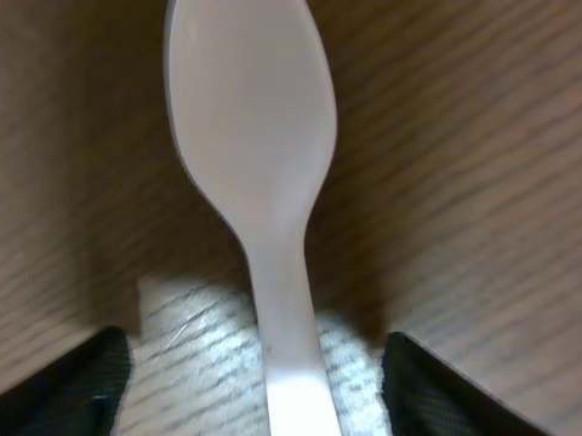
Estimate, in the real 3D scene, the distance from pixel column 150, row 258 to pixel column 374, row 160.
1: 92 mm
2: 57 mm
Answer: 2: 57 mm
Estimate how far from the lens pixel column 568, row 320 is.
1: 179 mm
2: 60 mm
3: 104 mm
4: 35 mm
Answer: 3: 104 mm
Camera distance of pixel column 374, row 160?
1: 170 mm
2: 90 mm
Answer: 2: 90 mm
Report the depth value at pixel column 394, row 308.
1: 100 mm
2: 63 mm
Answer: 1: 100 mm
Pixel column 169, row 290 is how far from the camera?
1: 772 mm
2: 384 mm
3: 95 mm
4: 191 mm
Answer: 3: 95 mm
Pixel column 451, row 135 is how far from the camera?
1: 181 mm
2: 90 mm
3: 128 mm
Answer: 2: 90 mm
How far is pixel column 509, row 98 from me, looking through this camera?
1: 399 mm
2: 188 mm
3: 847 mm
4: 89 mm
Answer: 4: 89 mm
